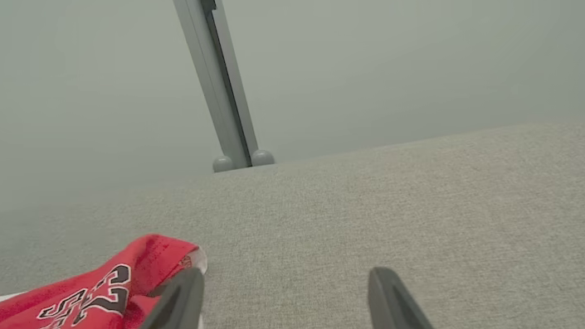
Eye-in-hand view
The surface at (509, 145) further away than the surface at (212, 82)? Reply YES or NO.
NO
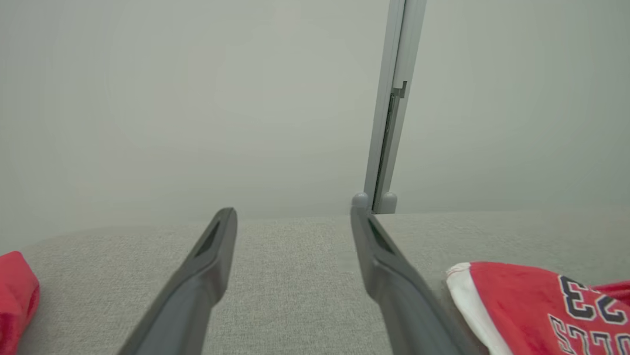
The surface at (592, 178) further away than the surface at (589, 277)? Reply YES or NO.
YES
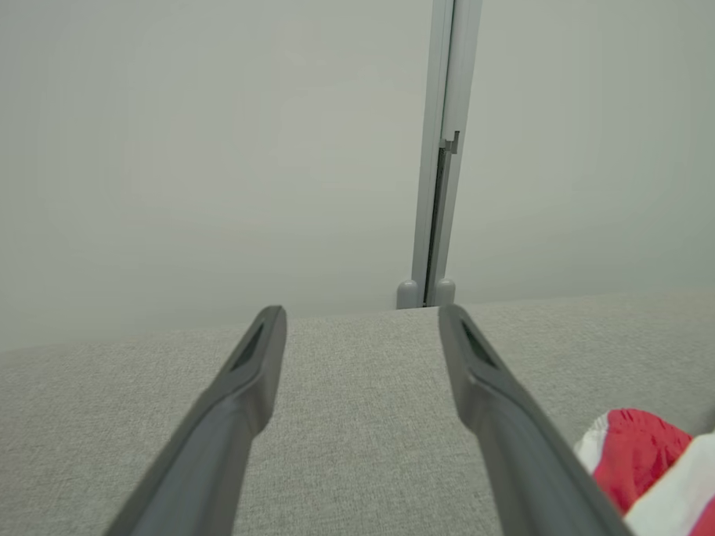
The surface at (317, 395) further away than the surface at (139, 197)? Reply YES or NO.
NO
